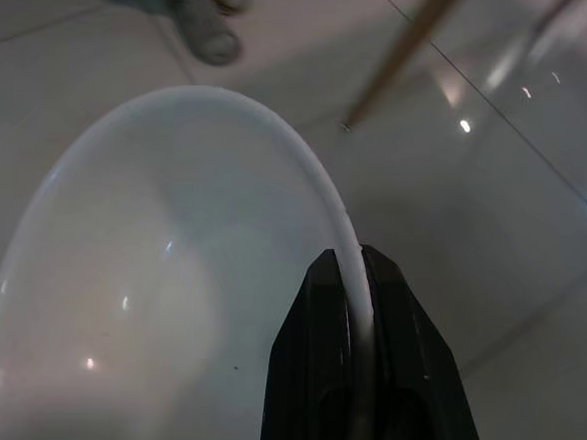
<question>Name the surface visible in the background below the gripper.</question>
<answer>A shiny tiled floor</answer>
<question>From the camera, how far is the bowl at (161, 274)? No need to be exact.</question>
<answer>15 centimetres.</answer>
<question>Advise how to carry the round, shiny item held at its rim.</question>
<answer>Keep a firm grip on the rim and move it slowly so it doesn't tilt or slip.</answer>
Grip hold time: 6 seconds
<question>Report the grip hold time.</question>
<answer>The grip hold time is 6 seconds.</answer>
<question>I need to know which is nearer the camera, point (325, 90) or point (263, 286).</question>
<answer>Point (263, 286).</answer>
<question>How far away from the viewer does point (324, 1) sit? No need to be exact.</question>
<answer>100 centimetres.</answer>
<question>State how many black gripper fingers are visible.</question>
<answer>There are two black gripper fingers.</answer>
